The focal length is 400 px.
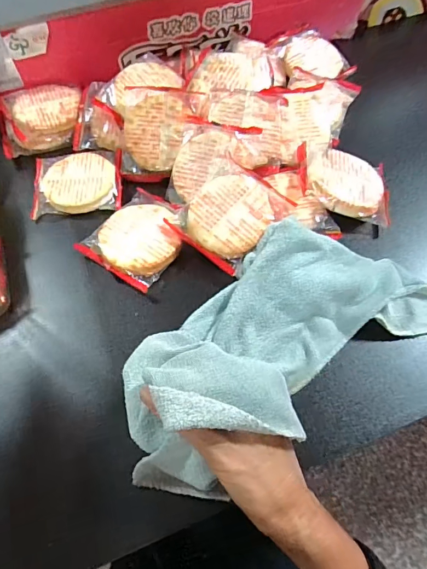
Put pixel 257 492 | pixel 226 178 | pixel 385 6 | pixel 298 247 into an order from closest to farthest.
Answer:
1. pixel 257 492
2. pixel 298 247
3. pixel 226 178
4. pixel 385 6

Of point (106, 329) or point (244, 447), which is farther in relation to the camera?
point (106, 329)

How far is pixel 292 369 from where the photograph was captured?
33.0 cm

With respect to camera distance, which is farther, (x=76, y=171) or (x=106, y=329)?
(x=76, y=171)

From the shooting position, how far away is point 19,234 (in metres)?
0.422

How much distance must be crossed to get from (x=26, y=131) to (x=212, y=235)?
0.856 ft

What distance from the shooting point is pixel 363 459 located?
984 mm

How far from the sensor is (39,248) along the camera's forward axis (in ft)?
1.362

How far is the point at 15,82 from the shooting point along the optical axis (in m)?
0.486

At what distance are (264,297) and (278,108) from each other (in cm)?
22.4

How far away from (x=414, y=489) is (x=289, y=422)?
3.004ft

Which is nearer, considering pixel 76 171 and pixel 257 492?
pixel 257 492

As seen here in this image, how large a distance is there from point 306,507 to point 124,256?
0.837ft

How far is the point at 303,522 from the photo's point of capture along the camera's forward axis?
0.802ft

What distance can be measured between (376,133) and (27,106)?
2.849 ft

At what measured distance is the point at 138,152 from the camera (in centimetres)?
43.5

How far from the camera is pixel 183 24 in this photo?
0.499 meters

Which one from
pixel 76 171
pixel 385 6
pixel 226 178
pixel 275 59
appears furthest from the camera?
pixel 385 6

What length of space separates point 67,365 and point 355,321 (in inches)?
9.99

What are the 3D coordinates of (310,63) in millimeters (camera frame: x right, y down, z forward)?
(123, -283, 511)

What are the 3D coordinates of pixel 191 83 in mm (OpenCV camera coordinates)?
(-24, -223, 445)

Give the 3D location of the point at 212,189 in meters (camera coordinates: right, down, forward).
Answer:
(-0.001, -0.092, 0.386)

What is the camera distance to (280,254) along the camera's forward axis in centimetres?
35.0
